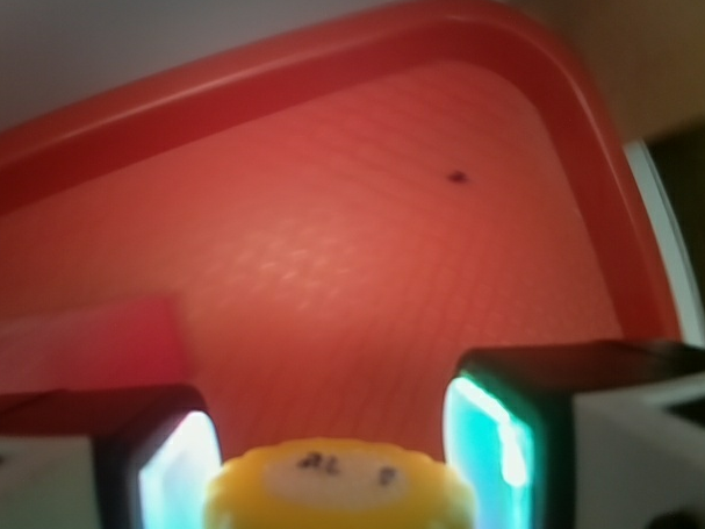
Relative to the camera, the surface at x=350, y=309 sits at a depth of 5.5 in.
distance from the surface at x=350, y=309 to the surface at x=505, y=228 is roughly 2.8 in
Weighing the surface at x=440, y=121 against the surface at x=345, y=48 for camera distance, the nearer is the surface at x=345, y=48.
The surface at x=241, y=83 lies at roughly 4.9 in from the camera.
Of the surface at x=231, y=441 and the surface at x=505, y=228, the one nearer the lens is the surface at x=231, y=441.
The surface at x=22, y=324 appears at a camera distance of 4.4 in.
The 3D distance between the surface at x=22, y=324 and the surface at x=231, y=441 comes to 3.1 in.
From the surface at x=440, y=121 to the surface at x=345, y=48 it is 1.8 in.
